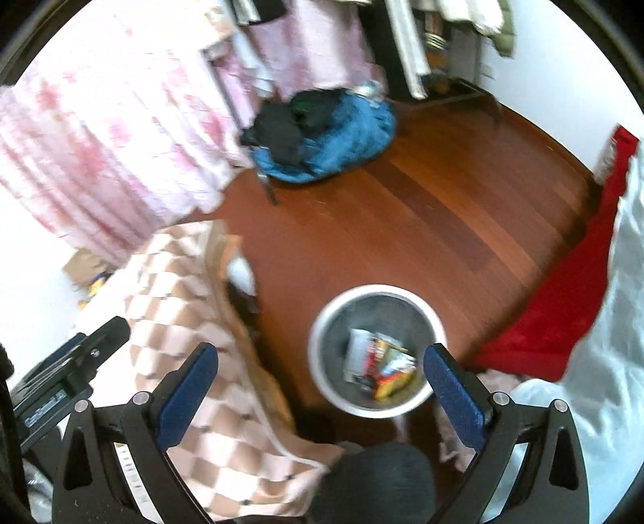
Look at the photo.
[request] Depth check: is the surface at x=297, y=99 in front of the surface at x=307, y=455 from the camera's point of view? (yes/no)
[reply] no
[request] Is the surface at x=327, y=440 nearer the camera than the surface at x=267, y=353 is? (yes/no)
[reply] yes
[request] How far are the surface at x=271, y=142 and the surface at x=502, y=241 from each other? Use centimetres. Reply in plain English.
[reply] 91.3 cm or so.
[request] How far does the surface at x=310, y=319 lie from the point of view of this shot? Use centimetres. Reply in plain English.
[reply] Around 76.4 cm.
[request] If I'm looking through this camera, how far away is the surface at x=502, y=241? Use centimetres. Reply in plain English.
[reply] It's roughly 70.6 cm from the lens.
